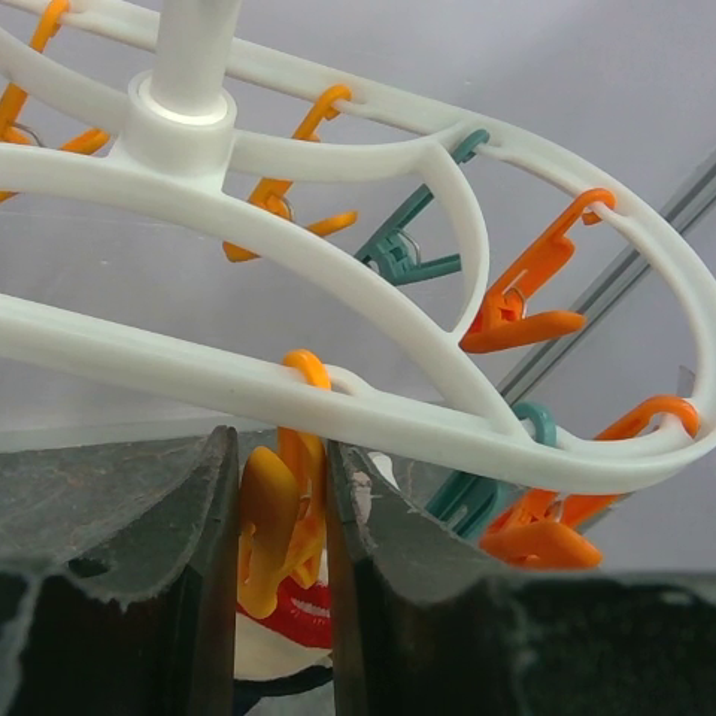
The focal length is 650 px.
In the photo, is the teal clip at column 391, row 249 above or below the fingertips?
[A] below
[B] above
B
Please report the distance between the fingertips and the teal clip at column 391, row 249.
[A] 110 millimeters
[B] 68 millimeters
A
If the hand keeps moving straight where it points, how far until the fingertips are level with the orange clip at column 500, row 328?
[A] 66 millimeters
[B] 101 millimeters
A
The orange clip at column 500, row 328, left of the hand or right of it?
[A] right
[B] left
A
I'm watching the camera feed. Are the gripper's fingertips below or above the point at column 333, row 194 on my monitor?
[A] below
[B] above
A
